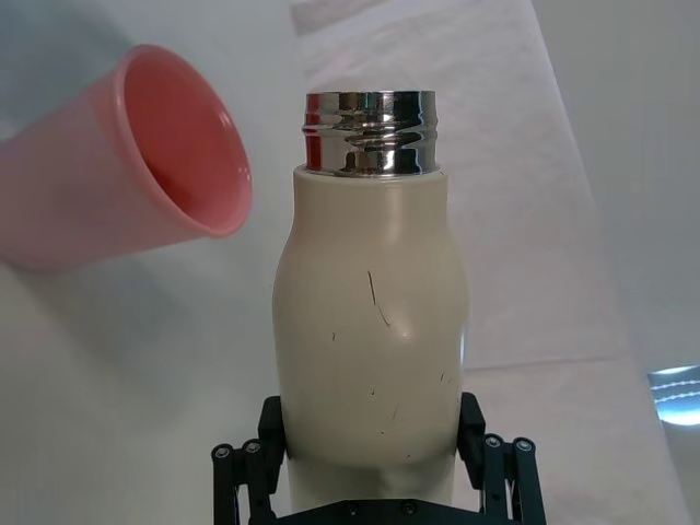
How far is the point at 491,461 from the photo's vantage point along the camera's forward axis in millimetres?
146

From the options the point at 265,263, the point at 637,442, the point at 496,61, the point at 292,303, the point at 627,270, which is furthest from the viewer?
the point at 627,270

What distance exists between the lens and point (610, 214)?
29.29 inches

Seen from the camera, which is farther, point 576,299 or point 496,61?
point 496,61

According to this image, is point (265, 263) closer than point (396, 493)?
No

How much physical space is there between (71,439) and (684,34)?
0.97 meters

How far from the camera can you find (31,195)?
138mm

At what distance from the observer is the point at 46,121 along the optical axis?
137 millimetres

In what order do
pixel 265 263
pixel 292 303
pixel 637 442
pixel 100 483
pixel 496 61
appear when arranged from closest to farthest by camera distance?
pixel 292 303 < pixel 100 483 < pixel 265 263 < pixel 637 442 < pixel 496 61

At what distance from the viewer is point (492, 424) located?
0.55 m

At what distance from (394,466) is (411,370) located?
38 mm

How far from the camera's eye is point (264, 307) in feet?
1.08

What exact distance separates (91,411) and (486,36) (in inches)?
23.89

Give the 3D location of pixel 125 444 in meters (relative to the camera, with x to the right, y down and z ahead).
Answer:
(-0.100, 0.077, 0.187)

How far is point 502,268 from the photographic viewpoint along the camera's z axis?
54.7 centimetres

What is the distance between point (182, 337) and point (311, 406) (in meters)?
0.12

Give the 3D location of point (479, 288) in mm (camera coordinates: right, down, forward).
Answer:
(162, 24, 554)

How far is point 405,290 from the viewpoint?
12.7 cm

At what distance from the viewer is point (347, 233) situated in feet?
0.41

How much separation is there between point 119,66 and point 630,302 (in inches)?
32.15

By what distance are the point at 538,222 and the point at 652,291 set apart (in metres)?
0.34

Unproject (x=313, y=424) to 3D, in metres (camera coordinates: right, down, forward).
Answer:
(-0.014, 0.053, 0.146)

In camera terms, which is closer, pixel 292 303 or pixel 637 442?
pixel 292 303
